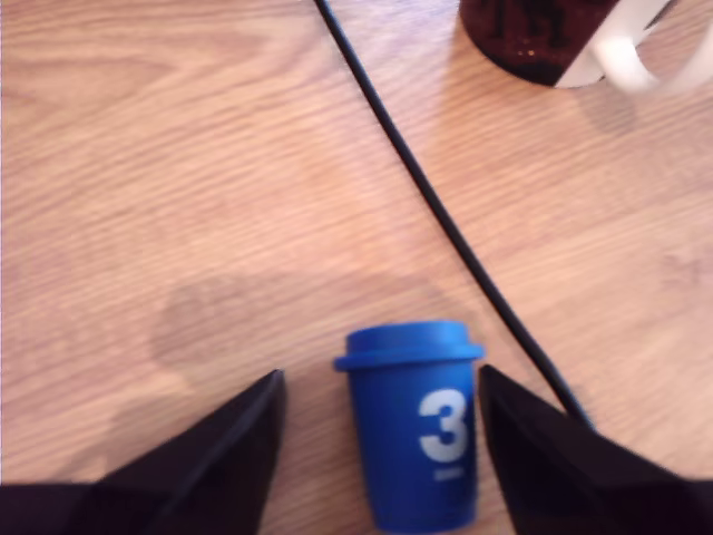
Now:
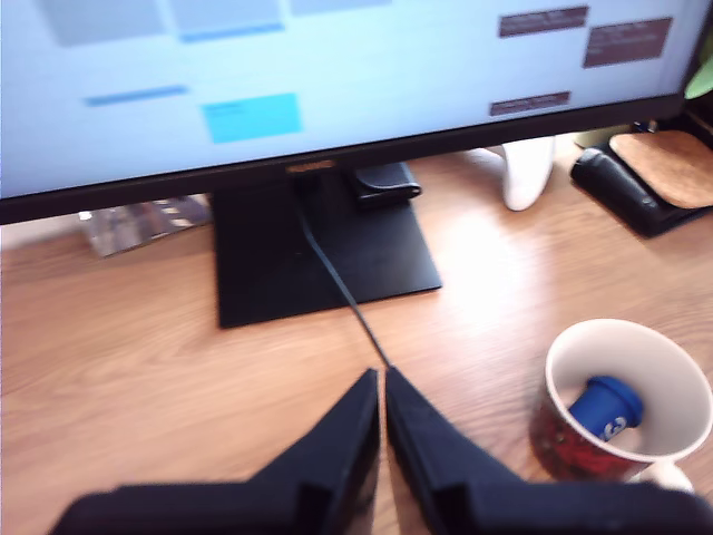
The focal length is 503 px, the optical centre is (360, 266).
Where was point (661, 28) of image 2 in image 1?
out of view
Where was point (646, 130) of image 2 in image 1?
out of view
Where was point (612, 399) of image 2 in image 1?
out of view
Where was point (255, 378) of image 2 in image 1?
out of view
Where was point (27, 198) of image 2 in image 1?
out of view
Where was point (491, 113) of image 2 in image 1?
out of view
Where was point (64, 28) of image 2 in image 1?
out of view
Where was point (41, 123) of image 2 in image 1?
out of view
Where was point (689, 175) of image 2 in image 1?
out of view
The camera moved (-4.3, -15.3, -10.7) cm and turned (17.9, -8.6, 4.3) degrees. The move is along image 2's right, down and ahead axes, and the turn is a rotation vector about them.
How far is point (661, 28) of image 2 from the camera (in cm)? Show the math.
Same point in image 1: out of view, so can't triangulate
Depth ≈ 31.8 cm
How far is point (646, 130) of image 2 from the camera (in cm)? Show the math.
Same point in image 1: out of view, so can't triangulate
Depth ≈ 48.5 cm
